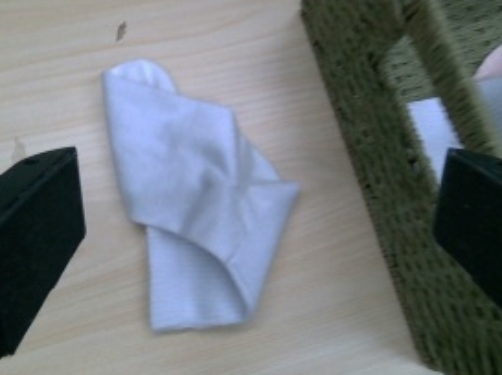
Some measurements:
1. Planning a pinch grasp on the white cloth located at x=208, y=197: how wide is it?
Approximately 9.6 cm.
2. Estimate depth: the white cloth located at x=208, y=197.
Approximately 24.4 cm.
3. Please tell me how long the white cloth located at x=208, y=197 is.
Approximately 13.6 cm.
